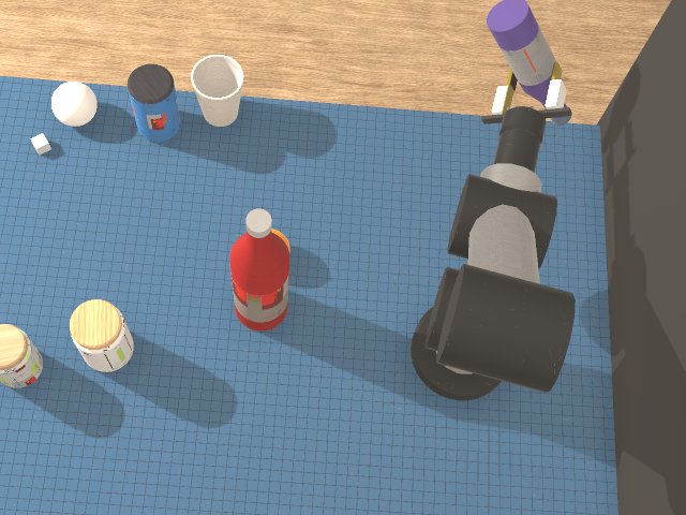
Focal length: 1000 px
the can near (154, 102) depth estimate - 142 cm
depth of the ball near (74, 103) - 148 cm
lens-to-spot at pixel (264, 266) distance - 123 cm
